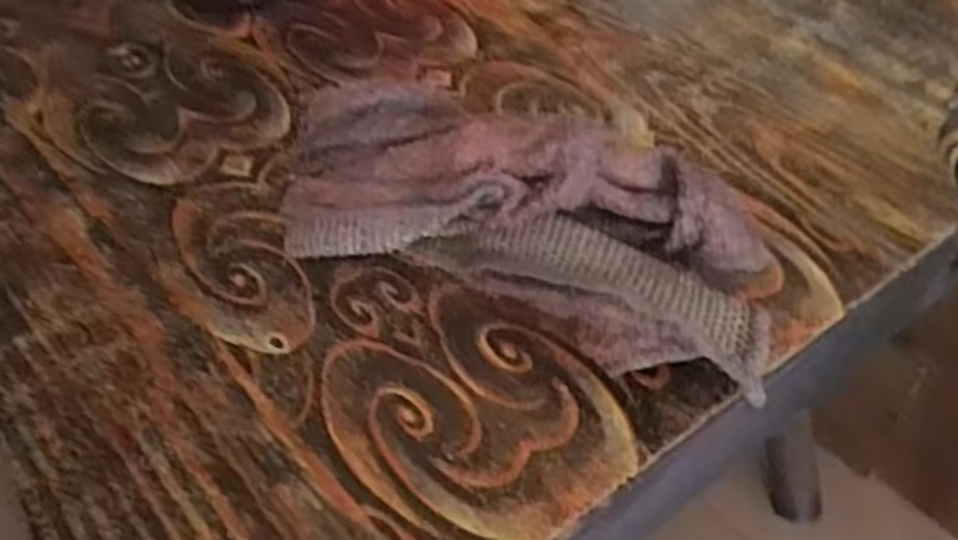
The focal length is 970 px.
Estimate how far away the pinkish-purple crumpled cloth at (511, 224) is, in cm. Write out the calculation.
Edges: (295, 143), (770, 318)
Real size ≈ 16.7 cm
Size in pixels = √((770 − 295)² + (318 − 143)²) = 506 px
Depth = focal length × real size ÷ size in pixels = 970 × 16.7 ÷ 506 = 32.0 cm
